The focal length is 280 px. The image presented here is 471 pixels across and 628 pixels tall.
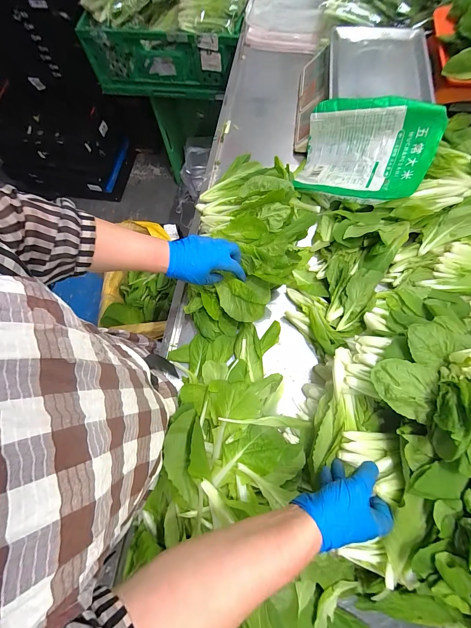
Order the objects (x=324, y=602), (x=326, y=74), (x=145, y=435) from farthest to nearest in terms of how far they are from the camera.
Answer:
(x=326, y=74) → (x=324, y=602) → (x=145, y=435)

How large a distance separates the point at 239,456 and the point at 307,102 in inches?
36.08

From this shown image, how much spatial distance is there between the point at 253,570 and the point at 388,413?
0.942ft

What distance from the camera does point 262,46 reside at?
88.8cm

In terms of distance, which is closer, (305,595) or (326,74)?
(305,595)

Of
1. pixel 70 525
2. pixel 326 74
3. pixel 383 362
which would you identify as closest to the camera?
pixel 70 525

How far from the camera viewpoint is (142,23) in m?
0.981

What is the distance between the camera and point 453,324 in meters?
0.475

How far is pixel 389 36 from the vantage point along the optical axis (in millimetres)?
742

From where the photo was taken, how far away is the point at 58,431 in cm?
21.1

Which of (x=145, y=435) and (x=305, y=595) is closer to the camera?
(x=145, y=435)

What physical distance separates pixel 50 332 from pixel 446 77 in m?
0.980

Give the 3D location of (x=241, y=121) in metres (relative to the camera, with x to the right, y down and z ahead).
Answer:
(0.025, -0.852, 1.225)

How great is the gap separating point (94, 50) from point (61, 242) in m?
1.161

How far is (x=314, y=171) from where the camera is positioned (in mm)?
719

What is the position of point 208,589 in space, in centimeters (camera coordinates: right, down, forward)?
(-2.6, 25.9, 26.0)

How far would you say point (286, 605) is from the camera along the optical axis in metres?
0.397

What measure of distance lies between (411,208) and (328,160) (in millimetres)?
261

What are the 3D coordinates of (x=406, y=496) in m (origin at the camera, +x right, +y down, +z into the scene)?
(0.214, 0.229, 0.345)

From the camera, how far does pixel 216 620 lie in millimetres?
246

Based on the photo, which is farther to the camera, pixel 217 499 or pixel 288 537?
pixel 217 499

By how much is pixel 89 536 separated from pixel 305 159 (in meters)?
0.867

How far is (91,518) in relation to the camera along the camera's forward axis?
21.1cm
